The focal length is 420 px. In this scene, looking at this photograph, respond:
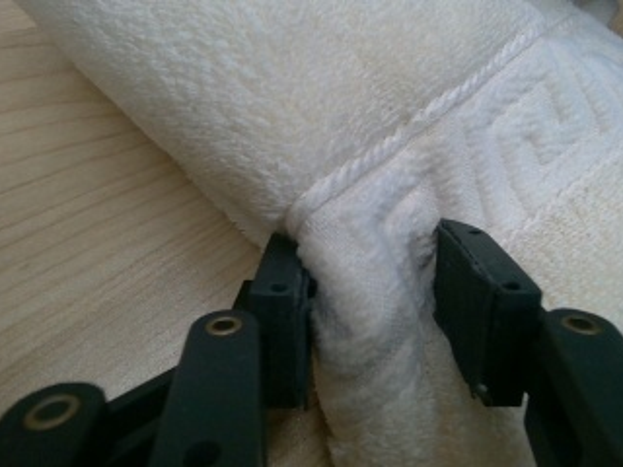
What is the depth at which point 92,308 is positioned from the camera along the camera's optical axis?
102mm

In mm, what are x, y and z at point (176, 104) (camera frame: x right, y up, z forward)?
(-28, 26, 87)

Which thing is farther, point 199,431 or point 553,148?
point 553,148

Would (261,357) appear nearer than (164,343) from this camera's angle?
Yes

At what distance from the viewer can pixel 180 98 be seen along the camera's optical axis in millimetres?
87

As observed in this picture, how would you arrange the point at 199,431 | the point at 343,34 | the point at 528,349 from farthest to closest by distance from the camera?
the point at 343,34
the point at 528,349
the point at 199,431

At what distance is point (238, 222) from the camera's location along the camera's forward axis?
0.112m

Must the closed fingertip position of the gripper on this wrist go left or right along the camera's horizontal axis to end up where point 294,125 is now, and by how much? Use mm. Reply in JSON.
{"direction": "left", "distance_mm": 18}

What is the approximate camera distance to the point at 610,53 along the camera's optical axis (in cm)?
12.7

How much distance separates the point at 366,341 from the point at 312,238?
0.023 meters

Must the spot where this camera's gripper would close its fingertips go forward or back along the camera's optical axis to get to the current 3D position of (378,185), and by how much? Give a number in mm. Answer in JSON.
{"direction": "back", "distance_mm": 21}

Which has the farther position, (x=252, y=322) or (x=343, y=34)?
(x=343, y=34)

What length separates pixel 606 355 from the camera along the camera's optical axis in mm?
59

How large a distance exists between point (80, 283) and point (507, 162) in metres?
0.108

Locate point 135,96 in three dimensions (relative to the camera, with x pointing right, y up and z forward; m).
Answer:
(-0.037, 0.029, 0.090)

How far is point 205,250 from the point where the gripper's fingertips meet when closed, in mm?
44

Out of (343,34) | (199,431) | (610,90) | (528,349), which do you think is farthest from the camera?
(610,90)

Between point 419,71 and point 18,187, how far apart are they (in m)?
0.106

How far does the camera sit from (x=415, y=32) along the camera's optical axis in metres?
0.099

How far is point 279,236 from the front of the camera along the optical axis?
91 millimetres

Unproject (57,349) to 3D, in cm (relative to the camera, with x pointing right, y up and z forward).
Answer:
(-5.7, -2.6, 9.6)

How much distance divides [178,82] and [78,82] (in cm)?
6.7

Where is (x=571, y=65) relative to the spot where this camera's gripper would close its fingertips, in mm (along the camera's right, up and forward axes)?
(59, 55, 3)

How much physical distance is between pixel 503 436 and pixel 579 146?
75 mm

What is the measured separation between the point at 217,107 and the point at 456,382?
7.4 cm

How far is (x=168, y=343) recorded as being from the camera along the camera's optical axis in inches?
4.00

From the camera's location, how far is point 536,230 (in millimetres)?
96
